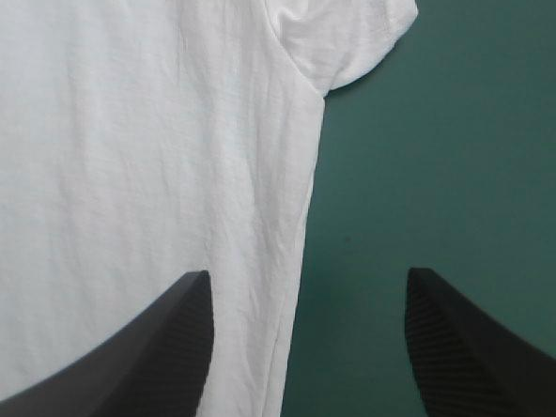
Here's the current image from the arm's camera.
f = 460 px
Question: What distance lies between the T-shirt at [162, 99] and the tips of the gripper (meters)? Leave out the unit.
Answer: 0.182

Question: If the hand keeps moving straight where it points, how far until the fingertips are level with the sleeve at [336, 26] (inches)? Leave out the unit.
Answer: 7.5

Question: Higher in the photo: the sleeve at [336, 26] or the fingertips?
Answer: the sleeve at [336, 26]

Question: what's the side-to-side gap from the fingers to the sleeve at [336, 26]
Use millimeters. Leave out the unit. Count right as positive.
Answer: 20

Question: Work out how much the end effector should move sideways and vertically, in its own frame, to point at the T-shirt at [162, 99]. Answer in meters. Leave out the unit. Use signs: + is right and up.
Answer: [-0.080, 0.023]

